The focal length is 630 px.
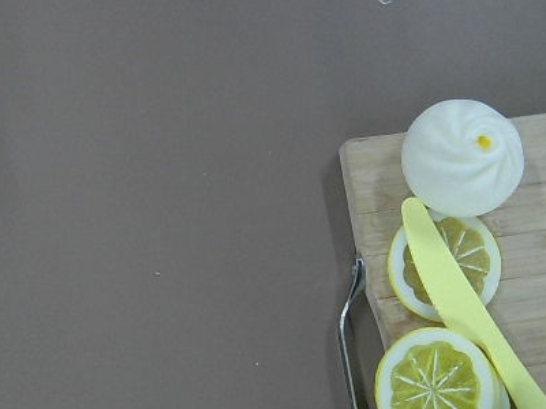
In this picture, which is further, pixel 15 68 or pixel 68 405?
pixel 15 68

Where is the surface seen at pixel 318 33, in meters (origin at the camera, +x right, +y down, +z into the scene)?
(0.026, -0.097, 0.363)

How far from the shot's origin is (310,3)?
366 mm

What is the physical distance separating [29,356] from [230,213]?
12.6cm

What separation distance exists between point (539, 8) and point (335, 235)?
0.184 m

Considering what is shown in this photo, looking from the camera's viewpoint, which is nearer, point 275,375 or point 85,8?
point 275,375

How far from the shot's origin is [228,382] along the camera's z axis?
324 mm

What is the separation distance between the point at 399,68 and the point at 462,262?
0.116m

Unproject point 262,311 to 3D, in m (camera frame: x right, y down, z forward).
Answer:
(-0.005, 0.056, 0.332)

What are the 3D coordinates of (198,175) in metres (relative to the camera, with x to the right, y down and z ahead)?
(-0.040, -0.016, 0.342)

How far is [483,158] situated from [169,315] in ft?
0.568

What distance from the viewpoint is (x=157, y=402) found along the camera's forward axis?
1.044 ft

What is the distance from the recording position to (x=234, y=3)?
0.361m

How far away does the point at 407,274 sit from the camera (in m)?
0.323

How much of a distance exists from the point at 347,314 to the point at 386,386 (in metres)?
0.044

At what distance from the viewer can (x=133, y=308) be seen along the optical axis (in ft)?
1.067

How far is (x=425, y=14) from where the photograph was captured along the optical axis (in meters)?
0.373

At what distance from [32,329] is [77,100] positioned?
0.124 metres

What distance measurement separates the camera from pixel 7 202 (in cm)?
32.8

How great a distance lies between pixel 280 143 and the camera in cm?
35.0
